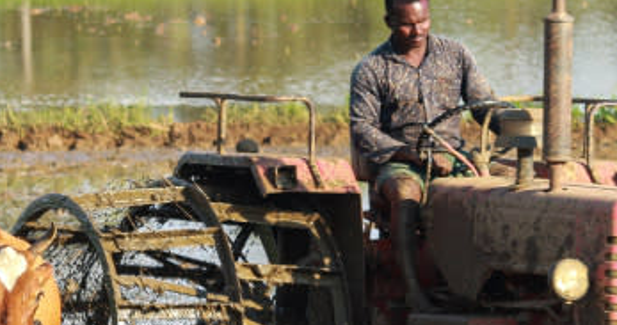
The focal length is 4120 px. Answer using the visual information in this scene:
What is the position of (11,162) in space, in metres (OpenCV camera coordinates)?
(-2.28, 0.00, 31.67)

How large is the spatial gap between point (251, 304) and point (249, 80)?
22.2 metres

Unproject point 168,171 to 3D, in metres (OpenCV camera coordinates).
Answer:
(-1.04, 0.07, 30.64)

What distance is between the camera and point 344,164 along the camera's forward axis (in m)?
17.4

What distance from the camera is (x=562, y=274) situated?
47.7 feet

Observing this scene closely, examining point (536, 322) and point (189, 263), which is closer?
point (536, 322)

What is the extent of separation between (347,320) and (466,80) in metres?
1.65

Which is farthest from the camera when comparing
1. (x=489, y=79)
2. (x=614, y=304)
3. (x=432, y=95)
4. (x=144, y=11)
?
(x=144, y=11)

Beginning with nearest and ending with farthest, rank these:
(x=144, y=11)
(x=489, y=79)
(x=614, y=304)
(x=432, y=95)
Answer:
(x=614, y=304) → (x=432, y=95) → (x=489, y=79) → (x=144, y=11)

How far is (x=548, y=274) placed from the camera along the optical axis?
591 inches

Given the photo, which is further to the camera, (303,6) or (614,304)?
(303,6)

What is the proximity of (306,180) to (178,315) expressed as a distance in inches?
38.6

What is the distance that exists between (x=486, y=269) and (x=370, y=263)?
1.67 m

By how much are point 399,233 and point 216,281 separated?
1989 millimetres

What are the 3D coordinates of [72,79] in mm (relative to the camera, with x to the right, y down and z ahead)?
(-2325, -822, 40493)

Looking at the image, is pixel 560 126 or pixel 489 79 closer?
pixel 560 126

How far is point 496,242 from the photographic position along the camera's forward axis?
1559 cm

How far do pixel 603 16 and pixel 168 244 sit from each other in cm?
3304

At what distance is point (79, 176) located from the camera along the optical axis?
99.5ft

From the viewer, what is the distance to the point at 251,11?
171 ft

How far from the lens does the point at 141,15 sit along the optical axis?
5147 centimetres

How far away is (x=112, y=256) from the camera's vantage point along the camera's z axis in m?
17.9

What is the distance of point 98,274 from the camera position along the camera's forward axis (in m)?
18.7
